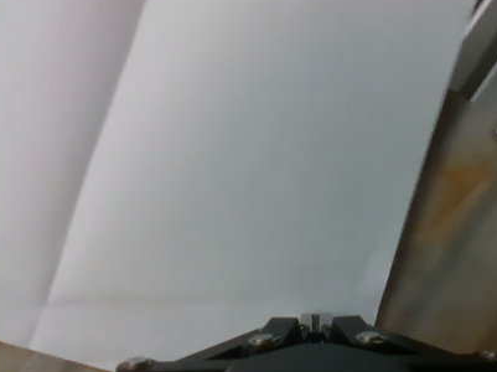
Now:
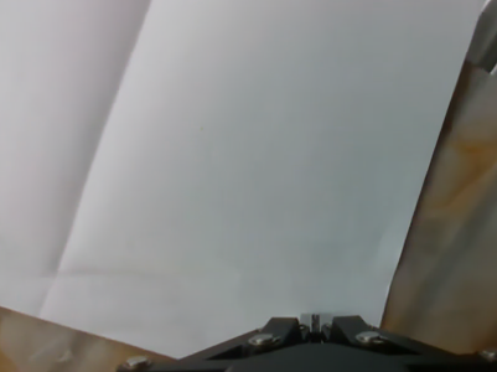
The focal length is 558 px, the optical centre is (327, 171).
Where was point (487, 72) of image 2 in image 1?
[467, 99]
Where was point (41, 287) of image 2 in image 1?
[30, 317]
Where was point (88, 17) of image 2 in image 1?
[73, 49]
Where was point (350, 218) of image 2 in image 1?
[336, 244]
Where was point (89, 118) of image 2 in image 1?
[76, 149]
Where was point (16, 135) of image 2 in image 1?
[2, 167]
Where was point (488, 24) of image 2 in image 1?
[471, 49]
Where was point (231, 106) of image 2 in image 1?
[217, 134]
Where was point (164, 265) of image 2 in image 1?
[152, 294]
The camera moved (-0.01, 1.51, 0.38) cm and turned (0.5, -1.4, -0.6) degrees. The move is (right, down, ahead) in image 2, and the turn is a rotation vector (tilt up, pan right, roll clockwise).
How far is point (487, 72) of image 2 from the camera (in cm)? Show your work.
In image 1: (467, 99)
Lens distortion: small
Without the rotation = (467, 99) rotated by (-0.5, 1.4, 0.6) degrees = (482, 105)
Shift in y = 105 - 72 = 33 px
Pixels from centre = 105 - 171 = -66 px
Depth = (focal length * move down - pixels from centre * move ahead) / shift = (558 * 1.51 - (-66) * 0.38) / 33 = (842.58 - (-25.08)) / 33 = 867.66 / 33 = 26.3 cm
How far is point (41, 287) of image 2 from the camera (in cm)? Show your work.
In image 1: (30, 317)
Lens distortion: small
Without the rotation = (30, 317) rotated by (-0.5, 1.4, 0.6) degrees = (45, 317)
Shift in y = 317 - 287 = 30 px
Pixels from centre = 317 - 171 = 146 px
Depth = (focal length * move down - pixels from centre * move ahead) / shift = (558 * 1.51 - 146 * 0.38) / 30 = (842.58 - 55.48) / 30 = 787.1 / 30 = 26.2 cm
